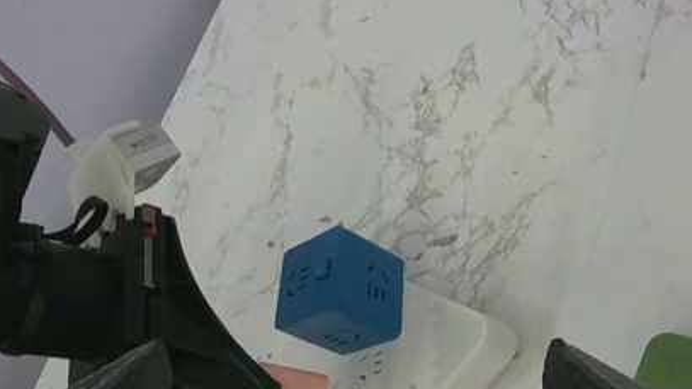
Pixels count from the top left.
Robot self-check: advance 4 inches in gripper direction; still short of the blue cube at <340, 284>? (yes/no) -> Yes
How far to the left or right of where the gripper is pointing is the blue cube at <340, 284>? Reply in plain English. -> Looks like 0.4 inches to the left.
